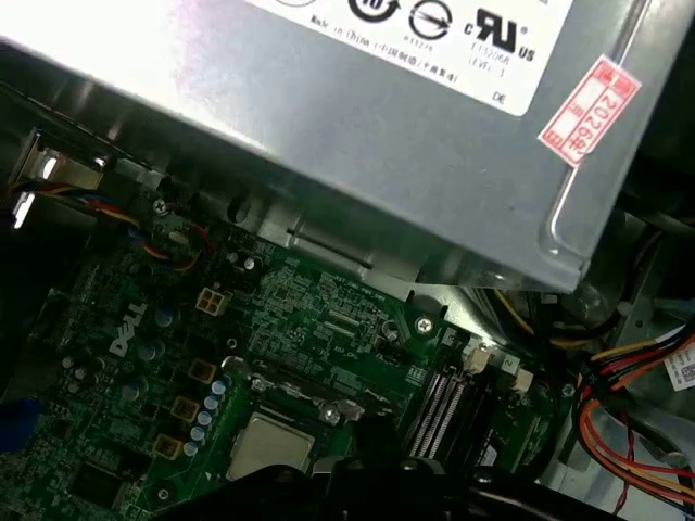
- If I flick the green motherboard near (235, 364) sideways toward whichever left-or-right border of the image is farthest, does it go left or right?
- Right
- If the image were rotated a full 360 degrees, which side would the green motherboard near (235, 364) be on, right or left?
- Left
